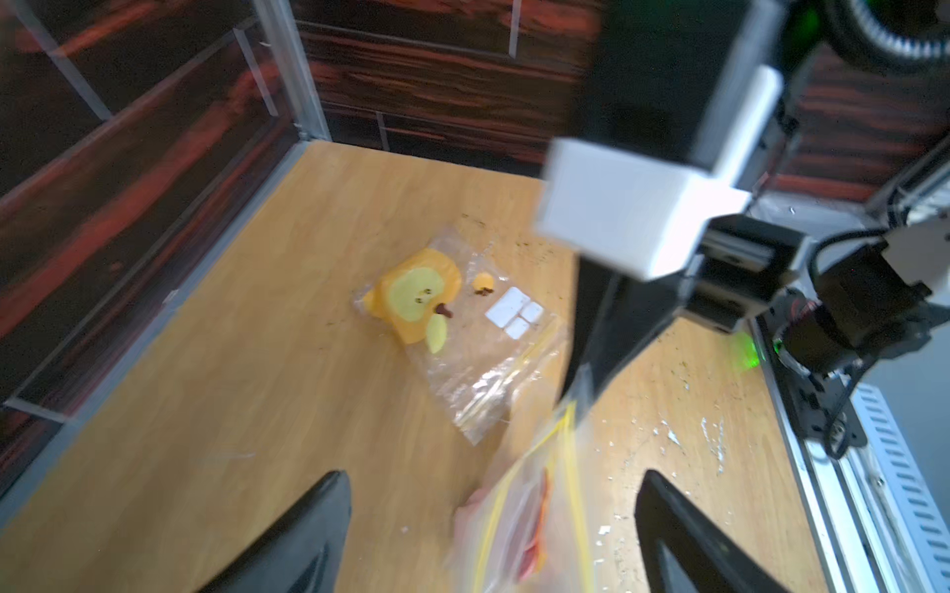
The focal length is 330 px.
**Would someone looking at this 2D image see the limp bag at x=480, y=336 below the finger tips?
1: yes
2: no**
2

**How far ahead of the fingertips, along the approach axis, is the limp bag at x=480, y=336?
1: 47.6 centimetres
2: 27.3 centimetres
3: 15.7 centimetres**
2

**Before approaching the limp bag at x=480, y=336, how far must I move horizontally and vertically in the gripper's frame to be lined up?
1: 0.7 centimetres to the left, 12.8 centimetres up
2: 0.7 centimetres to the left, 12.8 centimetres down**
2

